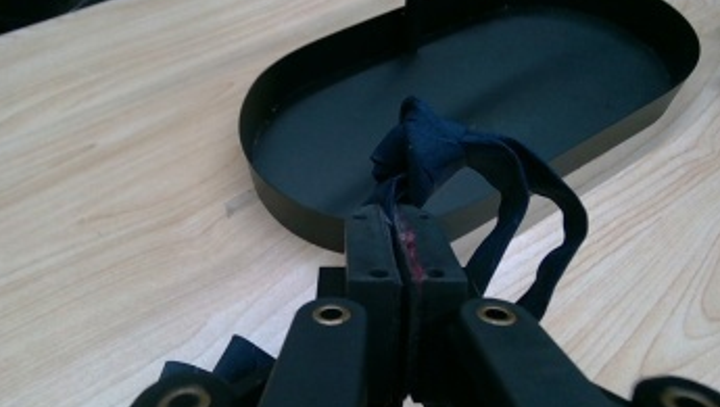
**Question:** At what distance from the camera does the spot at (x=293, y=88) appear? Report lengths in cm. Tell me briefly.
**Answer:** About 29.3 cm.

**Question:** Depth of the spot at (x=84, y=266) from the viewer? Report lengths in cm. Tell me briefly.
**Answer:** It's 22.0 cm away.

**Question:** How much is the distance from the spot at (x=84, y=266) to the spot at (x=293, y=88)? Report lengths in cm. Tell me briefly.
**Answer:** It comes to 16.0 cm.

